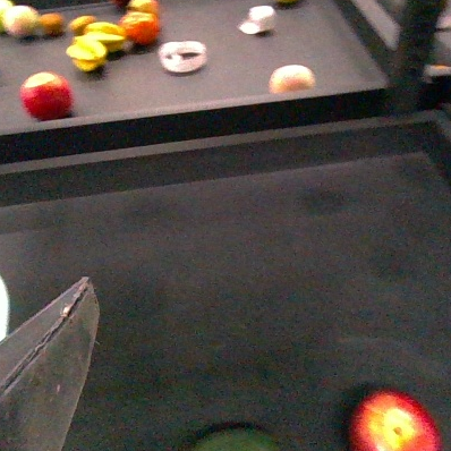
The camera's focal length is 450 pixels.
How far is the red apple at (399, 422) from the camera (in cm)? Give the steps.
Real span ≈ 7.3 cm
Opposite edges: (350, 422), (433, 422)
Span in the image = 433 - 350 = 83 px
Depth = focal length · real span / span in the image = 450 · 7.3 / 83 = 39.6 cm
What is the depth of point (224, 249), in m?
0.635
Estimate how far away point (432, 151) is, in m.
0.720
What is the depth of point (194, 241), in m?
0.647
